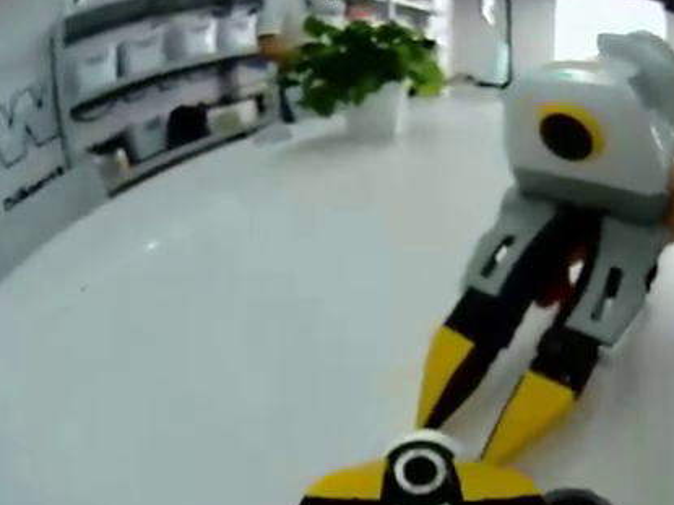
Between the spot at pixel column 541, row 367 and the spot at pixel column 129, row 184, the object deeper in the scene is the spot at pixel column 129, row 184.
Between the spot at pixel column 449, row 130 and the spot at pixel column 250, row 474, the more distant from the lens is the spot at pixel column 449, row 130.
Between the spot at pixel column 569, row 437 and the spot at pixel column 286, row 172, the one lying at greater depth is the spot at pixel column 286, row 172.
The range from the camera to the spot at pixel column 161, row 65 is 164.1 centimetres.
